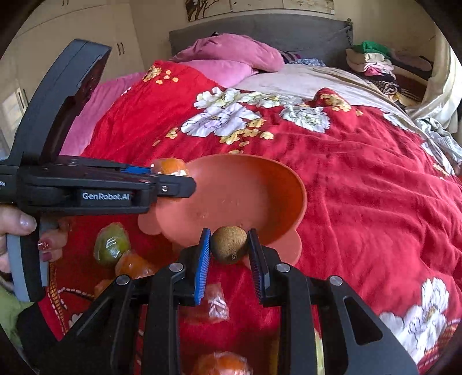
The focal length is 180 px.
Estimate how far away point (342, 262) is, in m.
0.117
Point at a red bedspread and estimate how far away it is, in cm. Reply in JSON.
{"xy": [369, 228], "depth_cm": 13.3}
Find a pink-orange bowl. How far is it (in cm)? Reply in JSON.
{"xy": [247, 191], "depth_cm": 19.8}
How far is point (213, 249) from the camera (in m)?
0.108
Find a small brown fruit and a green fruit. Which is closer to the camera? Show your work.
Small brown fruit: pixel (228, 244), depth ≈ 10.4 cm
Green fruit: pixel (113, 242), depth ≈ 14.8 cm
Depths: 10.4 < 14.8
Closer: small brown fruit
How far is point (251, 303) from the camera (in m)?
0.118
